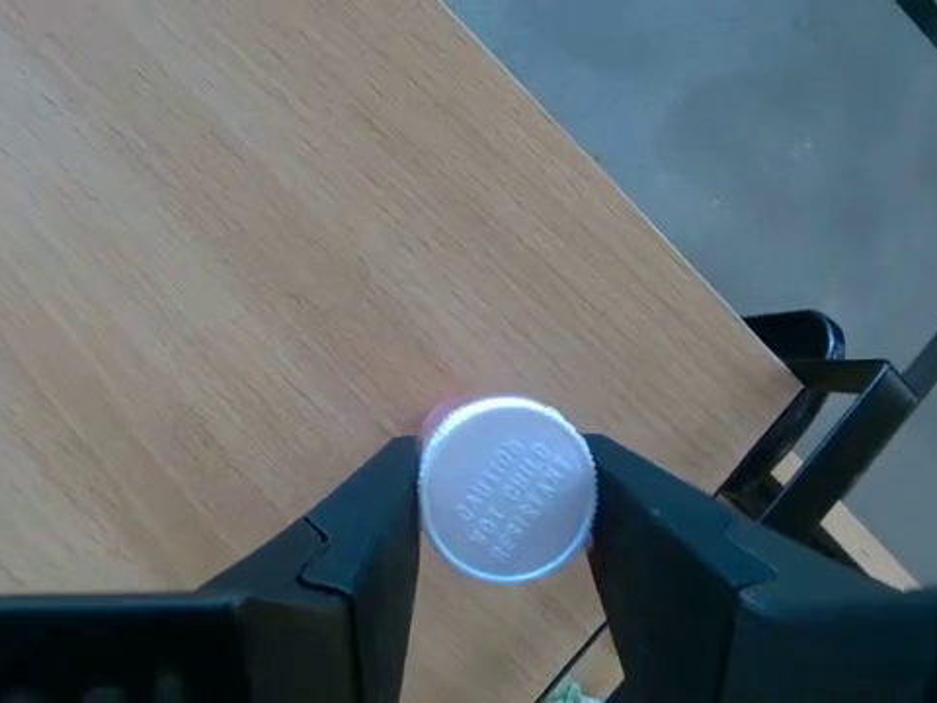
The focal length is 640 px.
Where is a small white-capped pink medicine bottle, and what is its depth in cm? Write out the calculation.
Position in the image: (508, 491)
Edges: (507, 395), (507, 582)
Size in pixels = 582 − 395 = 187 px
True size ≈ 2.7 cm
Depth = focal length × true size / size in pixels = 640 × 2.7 / 187 = 9.2 cm
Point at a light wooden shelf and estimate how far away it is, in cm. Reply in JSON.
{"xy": [106, 256], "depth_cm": 14.4}
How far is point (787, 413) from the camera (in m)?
0.168
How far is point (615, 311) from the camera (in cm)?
16.4
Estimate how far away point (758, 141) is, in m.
1.255
